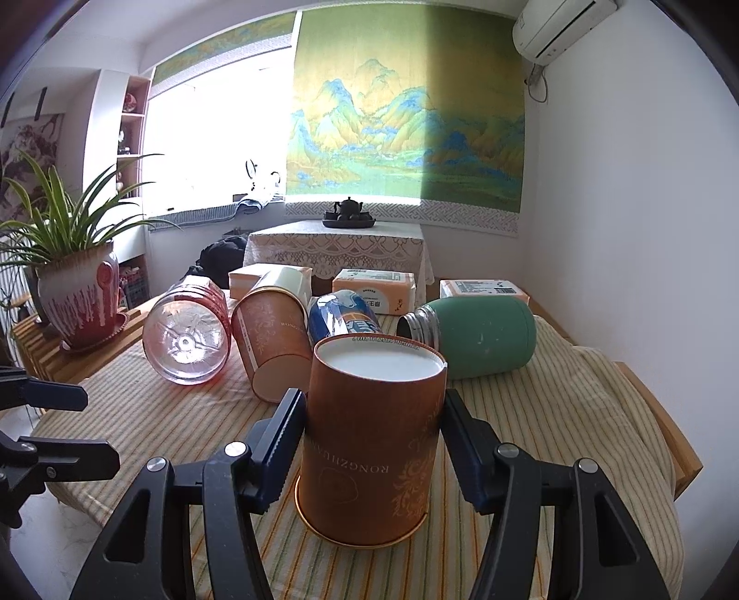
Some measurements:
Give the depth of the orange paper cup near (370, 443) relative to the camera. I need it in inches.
3.5 inches
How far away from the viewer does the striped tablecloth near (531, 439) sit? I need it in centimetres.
18.1 centimetres
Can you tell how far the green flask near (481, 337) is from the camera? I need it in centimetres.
22.1 centimetres
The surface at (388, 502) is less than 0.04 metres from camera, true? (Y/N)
N
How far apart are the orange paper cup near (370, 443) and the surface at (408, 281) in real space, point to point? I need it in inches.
12.3 inches
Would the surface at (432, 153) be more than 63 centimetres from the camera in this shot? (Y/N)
Y
